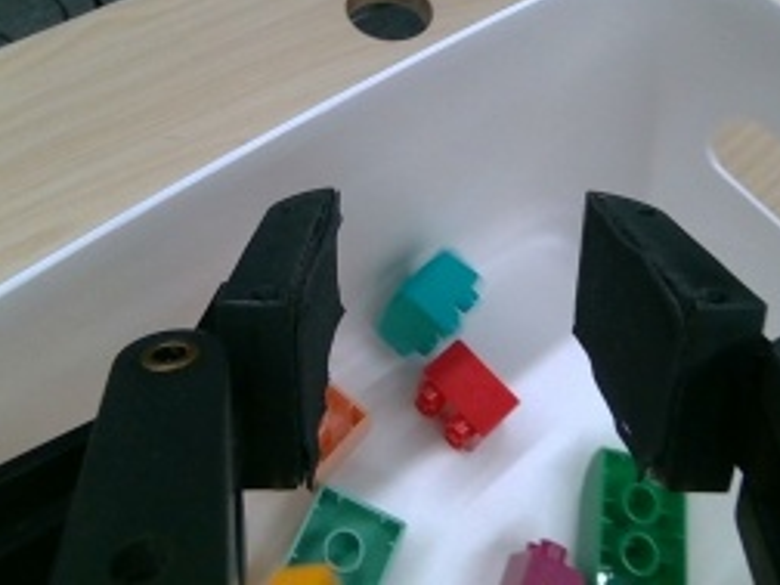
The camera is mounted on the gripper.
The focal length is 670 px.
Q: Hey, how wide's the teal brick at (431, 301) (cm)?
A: 2.6 centimeters wide.
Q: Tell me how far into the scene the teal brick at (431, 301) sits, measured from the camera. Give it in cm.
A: 24.7 centimeters.
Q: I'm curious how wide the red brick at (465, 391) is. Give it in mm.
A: Something like 32 millimeters.
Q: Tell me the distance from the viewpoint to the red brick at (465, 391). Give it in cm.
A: Roughly 23.8 centimeters.
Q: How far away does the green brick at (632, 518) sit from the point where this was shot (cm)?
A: The camera is 22.7 centimeters from the green brick at (632, 518).
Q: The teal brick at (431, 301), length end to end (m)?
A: It's 0.043 meters long.
